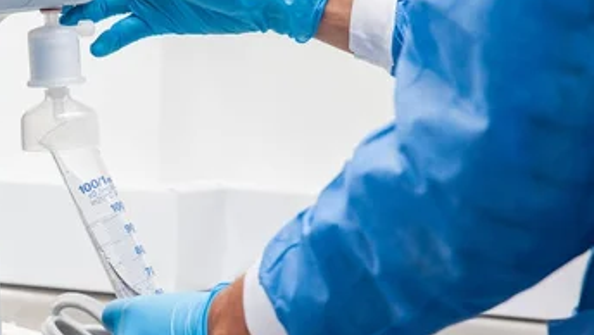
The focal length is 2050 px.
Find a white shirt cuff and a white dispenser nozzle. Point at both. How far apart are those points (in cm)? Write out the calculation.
White shirt cuff: pixel (375, 16), depth ≈ 153.6 cm
White dispenser nozzle: pixel (56, 85), depth ≈ 128.3 cm
Gap in the image plane ≈ 24.6 cm
Depth gap = 153.6 - 128.3 = 25.3 cm
Straight-line distance = √(gap in the image plane² + depth gap²) = √(24.6² + 25.3²) = 35.3 cm
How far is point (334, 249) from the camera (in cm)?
114.1
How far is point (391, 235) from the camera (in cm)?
111.6
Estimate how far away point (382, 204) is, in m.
1.118
